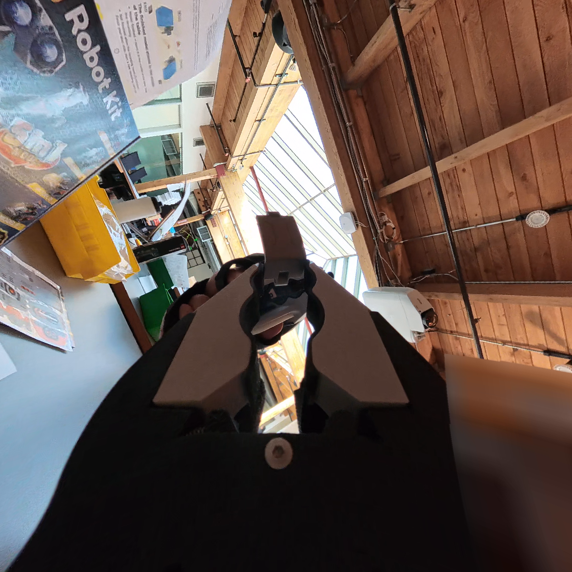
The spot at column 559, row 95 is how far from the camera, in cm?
Roughly 156.9 centimetres from the viewpoint.
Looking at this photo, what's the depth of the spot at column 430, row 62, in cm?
I'd say 209.5 centimetres.
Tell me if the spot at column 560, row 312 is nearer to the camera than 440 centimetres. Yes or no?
Yes.
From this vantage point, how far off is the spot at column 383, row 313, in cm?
Maybe 253.4 centimetres.
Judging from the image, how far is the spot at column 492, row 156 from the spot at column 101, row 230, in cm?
I get 272.5 centimetres.
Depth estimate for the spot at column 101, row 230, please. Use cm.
Estimated at 49.5 centimetres.
